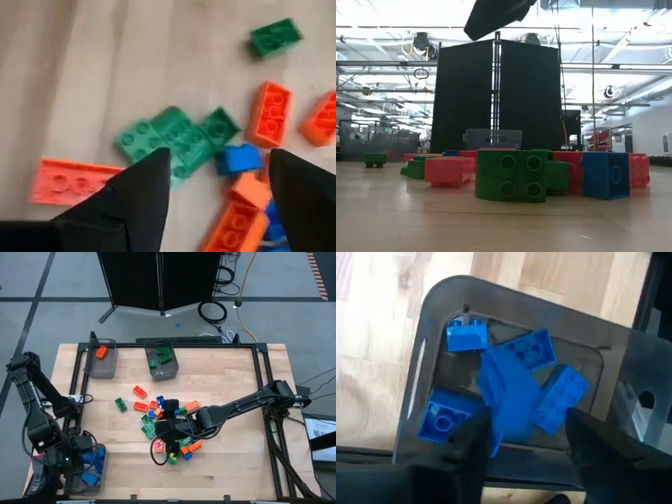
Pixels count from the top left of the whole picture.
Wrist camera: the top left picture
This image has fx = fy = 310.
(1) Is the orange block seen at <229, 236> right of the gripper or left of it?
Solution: right
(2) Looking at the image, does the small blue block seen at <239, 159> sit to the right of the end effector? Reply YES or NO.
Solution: YES
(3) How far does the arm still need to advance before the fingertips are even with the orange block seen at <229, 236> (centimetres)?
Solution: 10.8 cm
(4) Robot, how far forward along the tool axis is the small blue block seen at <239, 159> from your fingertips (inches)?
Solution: 5.6 in
